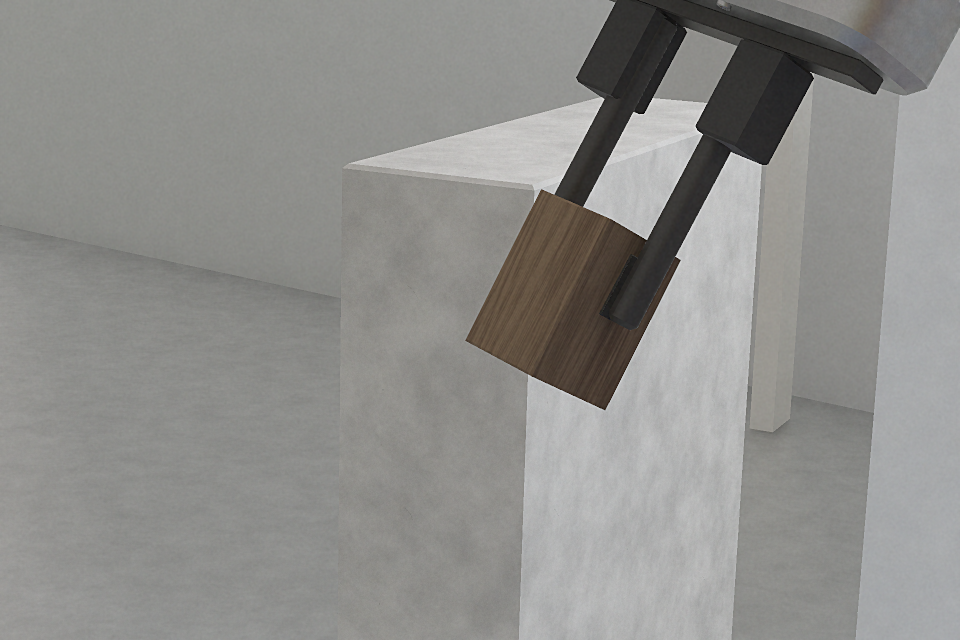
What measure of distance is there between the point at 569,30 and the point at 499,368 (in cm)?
277.3

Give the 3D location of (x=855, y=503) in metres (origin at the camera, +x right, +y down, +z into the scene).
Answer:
(0.680, 0.332, 3.479)

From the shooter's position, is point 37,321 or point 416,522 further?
point 37,321

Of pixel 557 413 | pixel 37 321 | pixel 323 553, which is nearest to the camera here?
pixel 557 413

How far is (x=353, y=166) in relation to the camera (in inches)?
66.17

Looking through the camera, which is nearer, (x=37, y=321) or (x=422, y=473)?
(x=422, y=473)

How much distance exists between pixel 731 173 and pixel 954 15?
144.8 cm

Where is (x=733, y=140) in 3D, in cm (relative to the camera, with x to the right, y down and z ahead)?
(8.1, -5.7, 61.5)

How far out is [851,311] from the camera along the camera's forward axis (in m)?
4.03

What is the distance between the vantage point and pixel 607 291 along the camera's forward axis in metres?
0.63

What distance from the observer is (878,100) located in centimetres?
390.5

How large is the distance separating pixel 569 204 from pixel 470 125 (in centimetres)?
393.7

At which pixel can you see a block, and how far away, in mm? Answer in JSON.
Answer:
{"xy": [564, 301], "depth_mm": 624}

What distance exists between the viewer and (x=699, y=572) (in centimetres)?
212.9

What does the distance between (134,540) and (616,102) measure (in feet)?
8.70

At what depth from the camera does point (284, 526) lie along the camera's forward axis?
3.28 m

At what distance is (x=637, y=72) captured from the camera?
659 millimetres

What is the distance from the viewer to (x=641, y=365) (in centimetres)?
188.1
